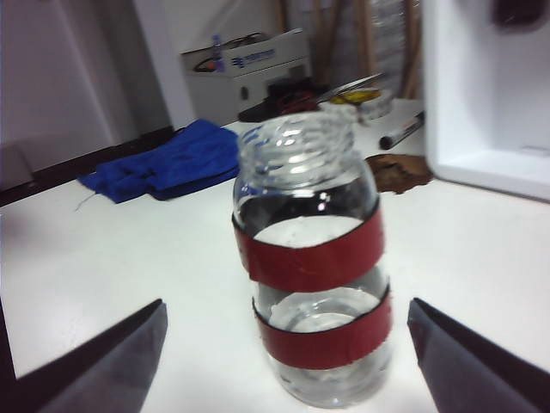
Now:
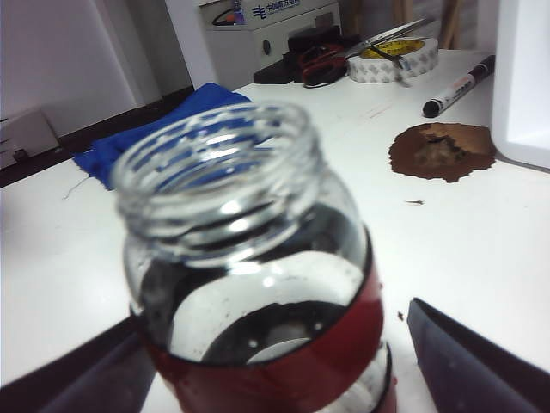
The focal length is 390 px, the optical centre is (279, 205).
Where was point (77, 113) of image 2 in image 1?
[52, 149]
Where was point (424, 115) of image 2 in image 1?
[380, 148]
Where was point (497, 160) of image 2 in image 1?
[432, 179]
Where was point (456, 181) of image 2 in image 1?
[403, 193]
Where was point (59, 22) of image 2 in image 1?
[40, 62]
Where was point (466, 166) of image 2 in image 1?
[410, 183]
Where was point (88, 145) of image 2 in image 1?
[61, 181]
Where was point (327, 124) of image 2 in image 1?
hidden
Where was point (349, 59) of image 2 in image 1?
[320, 104]
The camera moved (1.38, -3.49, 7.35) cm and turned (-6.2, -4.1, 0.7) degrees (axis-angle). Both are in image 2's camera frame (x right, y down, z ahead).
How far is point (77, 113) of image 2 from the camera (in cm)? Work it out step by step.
Same point in image 1: (52, 149)
Lens distortion: small
Without the rotation = (52, 149) rotated by (6.2, 4.1, -0.7) degrees = (83, 111)
Disparity in x = 83 - 77 = 6 px, too small to triangulate
Depth: about 366.8 cm
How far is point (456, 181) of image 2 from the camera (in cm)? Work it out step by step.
Same point in image 1: (403, 193)
Lens distortion: small
Without the rotation = (403, 193) rotated by (6.2, 4.1, -0.7) degrees = (435, 148)
Disparity in y = 148 - 181 = -33 px
Pixels from centre = 148 - 205 = -57 px
Depth = (focal length * move down - pixels from centre * move ahead) / disparity = (390 * (-3.49) - (-57) * 7.35) / (-33) = (-1361.1 - (-418.95)) / (-33) = -942.15 / (-33) = 28.6 cm
